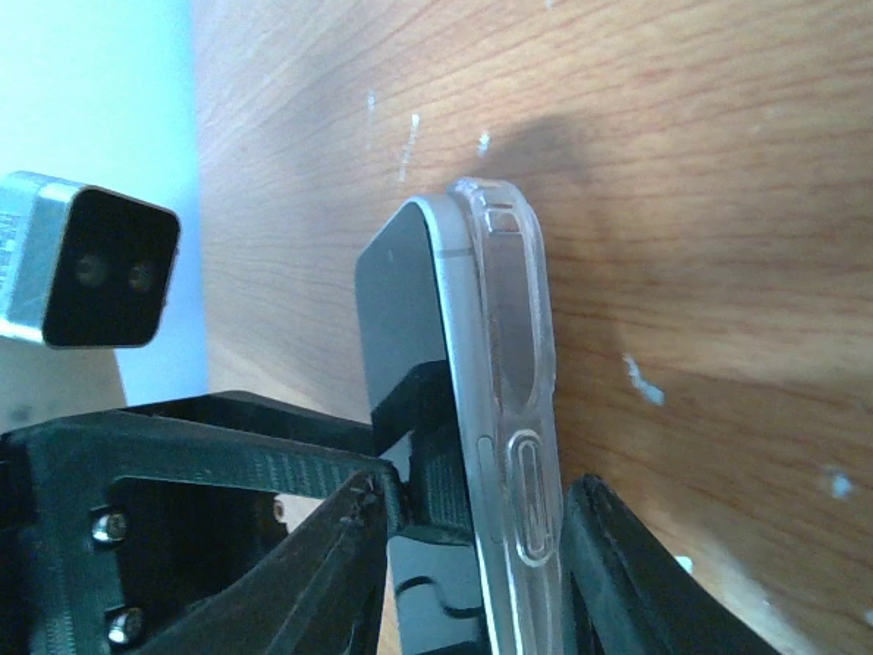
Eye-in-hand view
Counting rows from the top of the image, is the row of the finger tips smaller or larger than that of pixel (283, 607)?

Smaller.

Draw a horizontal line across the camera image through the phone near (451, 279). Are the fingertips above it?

No.

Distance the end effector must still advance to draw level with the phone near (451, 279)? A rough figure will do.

~2 cm.

